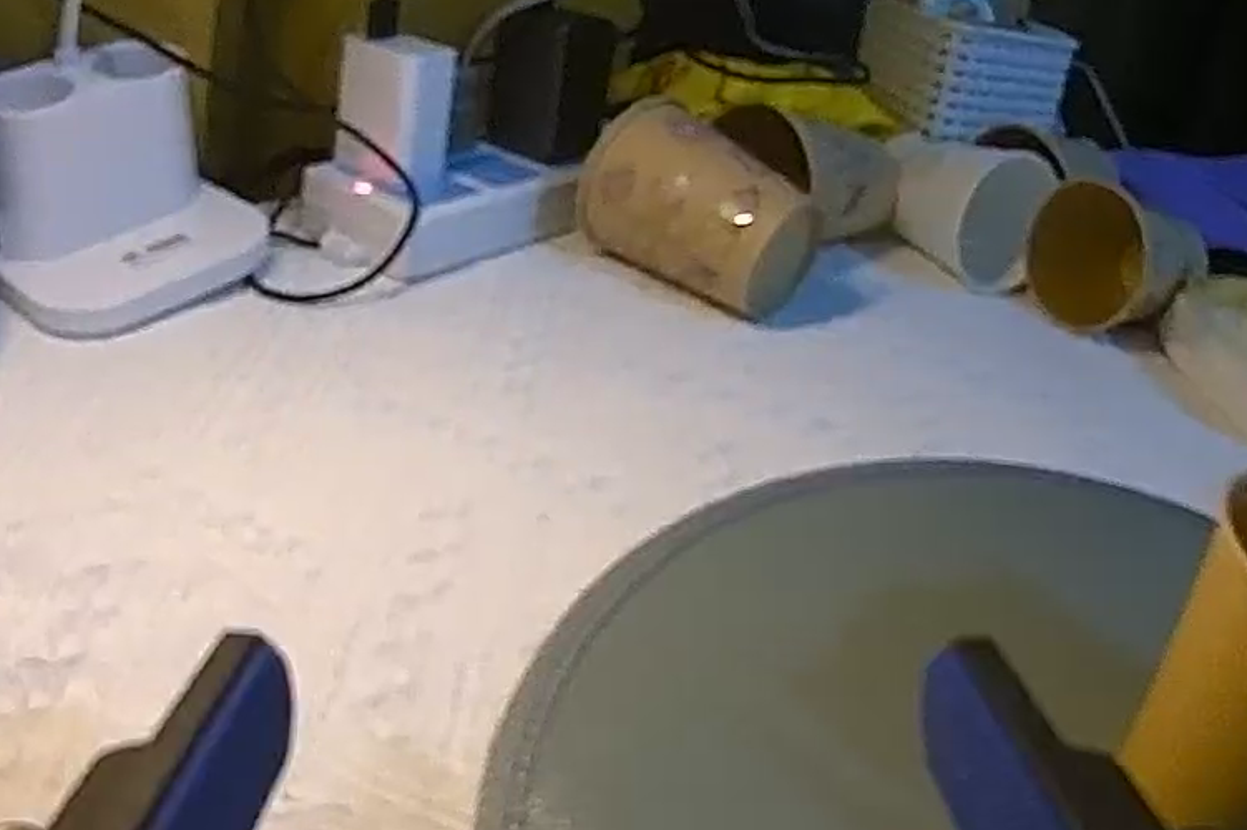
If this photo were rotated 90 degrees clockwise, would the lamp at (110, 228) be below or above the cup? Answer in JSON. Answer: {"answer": "above"}
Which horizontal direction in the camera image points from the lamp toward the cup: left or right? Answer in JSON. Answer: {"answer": "right"}
